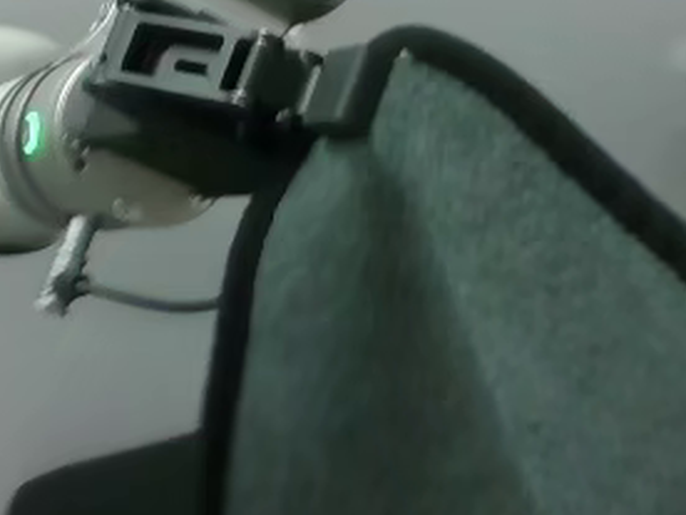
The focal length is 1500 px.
How far away does the point at (6, 454) sit from the point where this was shot in centimeters? Tell me briefly.

About 82.5 cm.

In this picture, how far from the camera is the point at (120, 446) in centimeters? Tell me briefly.

Approximately 82.2 cm.

Tell me how far into the scene the point at (388, 16) sits, measured from the camera. Give it in centimeters. Tell me briefly.

Looks like 75.7 cm.

what depth is the point at (108, 242) at
Give it in centimeters. Tell me briefly.

Around 78.3 cm.

Let me know the depth of the point at (632, 65). Give it in centimeters. Tell me briefly.

Roughly 77.9 cm from the viewpoint.

Tell me the distance from the viewpoint to the point at (553, 83). Give it in centimeters. Answer in a sentence.

It's roughly 77.8 cm from the lens.

